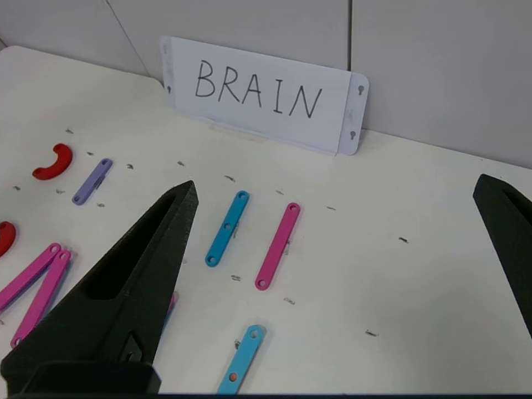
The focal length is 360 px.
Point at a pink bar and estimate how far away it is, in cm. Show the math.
Position in the image: (269, 266)
Edges: (259, 289), (296, 203)
Size in pixels = √((296 − 259)² + (289 − 203)²) = 94 px
Real size ≈ 12.8 cm
Distance = focal length × real size ÷ size in pixels = 360 × 12.8 ÷ 94 = 49.0 cm
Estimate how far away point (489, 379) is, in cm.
38.4
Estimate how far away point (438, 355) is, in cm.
40.0
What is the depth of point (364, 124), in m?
0.561
